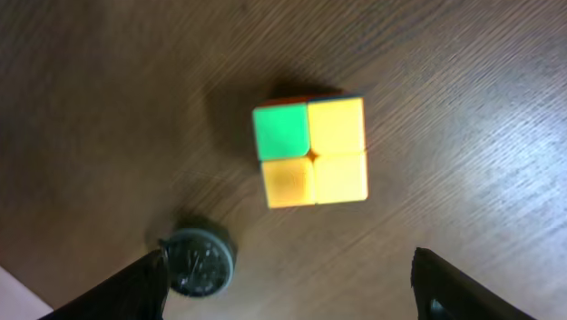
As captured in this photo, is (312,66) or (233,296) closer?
(312,66)

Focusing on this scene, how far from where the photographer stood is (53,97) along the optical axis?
0.196m

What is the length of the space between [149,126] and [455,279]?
18.7 cm

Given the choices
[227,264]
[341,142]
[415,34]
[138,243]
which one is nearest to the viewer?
[341,142]

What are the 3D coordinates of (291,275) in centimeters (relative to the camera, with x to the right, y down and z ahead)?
(0.6, 8.4, 21.6)

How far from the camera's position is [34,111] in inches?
7.85

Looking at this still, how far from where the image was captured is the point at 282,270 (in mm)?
215

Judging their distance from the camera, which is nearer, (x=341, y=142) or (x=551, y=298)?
(x=341, y=142)

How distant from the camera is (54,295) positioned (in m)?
0.241

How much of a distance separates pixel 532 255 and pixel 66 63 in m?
0.332

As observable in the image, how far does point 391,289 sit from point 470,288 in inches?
6.34

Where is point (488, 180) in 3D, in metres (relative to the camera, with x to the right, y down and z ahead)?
(0.130, 0.013, 0.185)

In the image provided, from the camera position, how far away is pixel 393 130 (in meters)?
0.182

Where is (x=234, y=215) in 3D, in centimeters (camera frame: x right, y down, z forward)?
(-3.4, 3.9, 20.7)

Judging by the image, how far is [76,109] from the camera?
0.644ft

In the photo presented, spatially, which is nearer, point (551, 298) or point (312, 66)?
point (312, 66)

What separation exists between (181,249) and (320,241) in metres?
0.094

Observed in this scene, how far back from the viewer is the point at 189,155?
198mm

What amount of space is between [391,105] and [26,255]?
0.297 meters

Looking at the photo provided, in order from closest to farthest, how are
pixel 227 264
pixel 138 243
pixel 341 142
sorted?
pixel 341 142 → pixel 227 264 → pixel 138 243

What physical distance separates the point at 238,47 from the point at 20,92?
0.154 metres

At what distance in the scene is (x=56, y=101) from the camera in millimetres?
196

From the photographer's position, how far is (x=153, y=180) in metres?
0.205
